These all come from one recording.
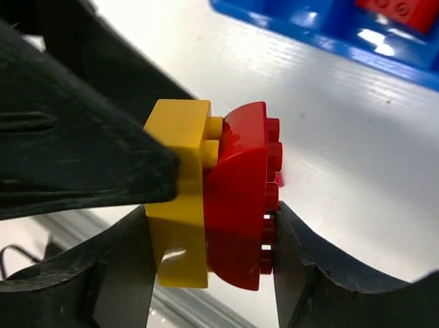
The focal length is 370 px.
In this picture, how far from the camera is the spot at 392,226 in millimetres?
Roughly 331 mm from the viewpoint.
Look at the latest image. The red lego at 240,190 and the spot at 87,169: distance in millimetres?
44 mm or so.
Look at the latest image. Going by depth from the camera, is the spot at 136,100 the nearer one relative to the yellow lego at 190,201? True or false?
False.
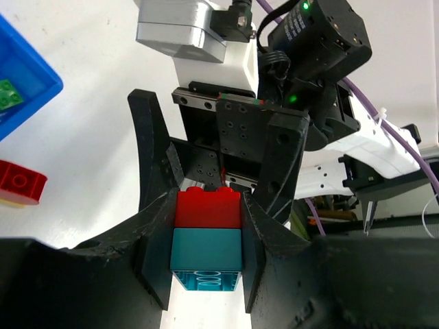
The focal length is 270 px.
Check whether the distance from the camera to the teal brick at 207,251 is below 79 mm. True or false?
False.
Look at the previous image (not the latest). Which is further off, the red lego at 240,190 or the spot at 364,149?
The more distant is the spot at 364,149.
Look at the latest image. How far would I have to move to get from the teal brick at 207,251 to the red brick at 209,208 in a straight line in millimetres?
It's about 21 mm.
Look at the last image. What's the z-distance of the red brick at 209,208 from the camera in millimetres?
It's roughly 132 mm from the lens.
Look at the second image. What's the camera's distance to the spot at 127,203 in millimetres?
483 mm from the camera.
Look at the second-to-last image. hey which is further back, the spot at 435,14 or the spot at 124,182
Farther: the spot at 435,14
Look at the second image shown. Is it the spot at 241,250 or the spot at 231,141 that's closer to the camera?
The nearer one is the spot at 241,250.
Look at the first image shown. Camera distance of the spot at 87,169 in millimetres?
Around 98 mm.
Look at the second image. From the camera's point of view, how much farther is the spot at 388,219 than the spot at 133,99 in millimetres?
3645 mm behind.
